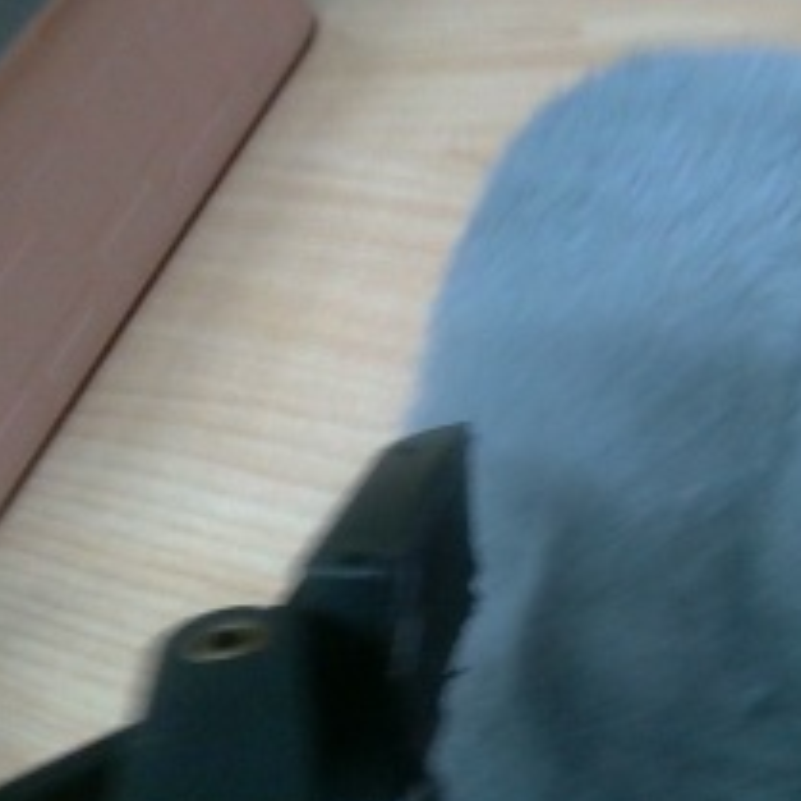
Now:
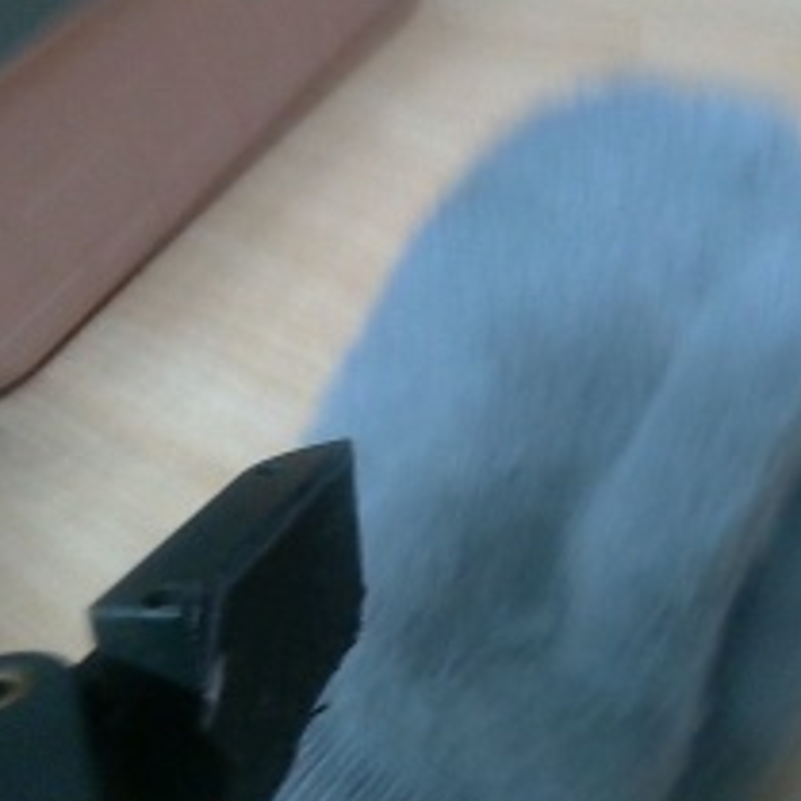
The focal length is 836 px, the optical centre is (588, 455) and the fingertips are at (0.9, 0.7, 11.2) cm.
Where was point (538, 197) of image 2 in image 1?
[590, 189]
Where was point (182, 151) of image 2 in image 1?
[112, 240]
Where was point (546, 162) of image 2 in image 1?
[588, 152]
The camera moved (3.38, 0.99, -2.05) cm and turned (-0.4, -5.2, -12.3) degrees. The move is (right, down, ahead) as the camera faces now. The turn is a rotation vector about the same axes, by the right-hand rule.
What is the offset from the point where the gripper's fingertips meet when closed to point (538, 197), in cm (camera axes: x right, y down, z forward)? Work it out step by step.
In image 1: (590, 189)
Lens distortion: small
Corrected for the turn = (590, 189) rotated by (0.4, 5.2, 12.3) degrees = (724, 195)
Disparity in x = 724 - 538 = 186 px
Pixels from centre = 724 - 588 = 136 px
Depth = (focal length · move right - pixels from centre · move ahead) / disparity = (836 · 3.38 - 136 · (-2.05)) / 186 = (2825.68 - (-278.8)) / 186 = 3104.48 / 186 = 16.7 cm
Right of the camera = (x - centre x) · depth / focal length = (538 - 588) · 16.7 / 836 = -1.0 cm
Down from the camera = (y - centre y) · depth / focal length = (197 - 455) · 16.7 / 836 = -5.2 cm
From the fingertips = (right, down, depth) - fingertips = (-1.0, -5.2, 16.7) - (0.9, 0.7, 11.2) = (-1.9, -5.9, 5.5) cm
If I closed now, would that point be between the fingertips? no
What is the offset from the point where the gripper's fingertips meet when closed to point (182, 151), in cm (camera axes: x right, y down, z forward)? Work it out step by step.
In image 1: (112, 240)
Lens distortion: small
Corrected for the turn = (112, 240) rotated by (0.4, 5.2, 12.3) degrees = (260, 158)
Disparity in x = 260 - 182 = 78 px
Pixels from centre = 260 - 588 = -328 px
Depth = (focal length · move right - pixels from centre · move ahead) / disparity = (836 · 3.38 - (-328) · (-2.05)) / 78 = (2825.68 - 672.4) / 78 = 2153.28 / 78 = 27.6 cm
Right of the camera ≈ -13.6 cm
Down from the camera ≈ -10.2 cm
From the fingertips = (right, down, depth) - fingertips = (-13.6, -10.2, 27.6) - (0.9, 0.7, 11.2) = (-14.5, -10.9, 16.4) cm
If I closed now, would that point be between the fingertips? no
